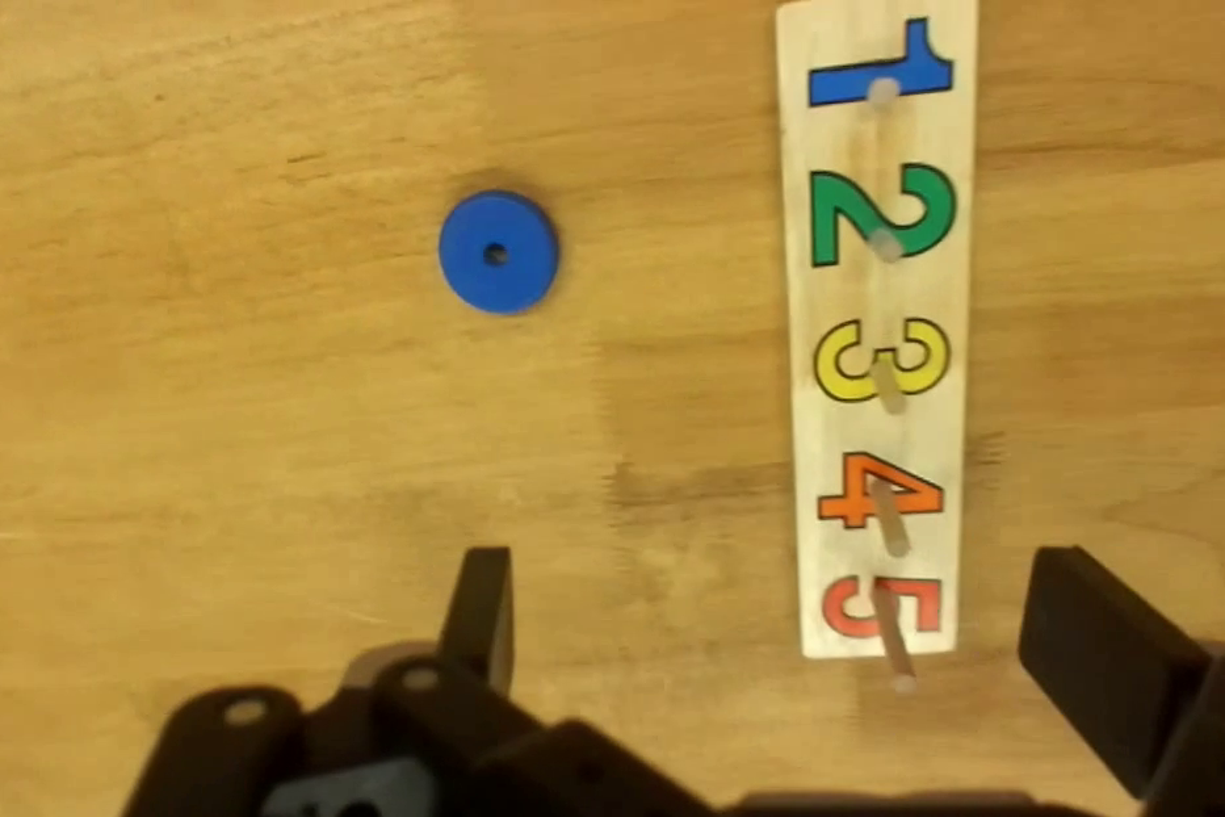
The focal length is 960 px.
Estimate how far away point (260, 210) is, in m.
0.32
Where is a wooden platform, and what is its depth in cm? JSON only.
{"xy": [876, 292], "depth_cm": 30.4}
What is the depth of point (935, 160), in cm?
28.7
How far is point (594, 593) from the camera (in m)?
0.36
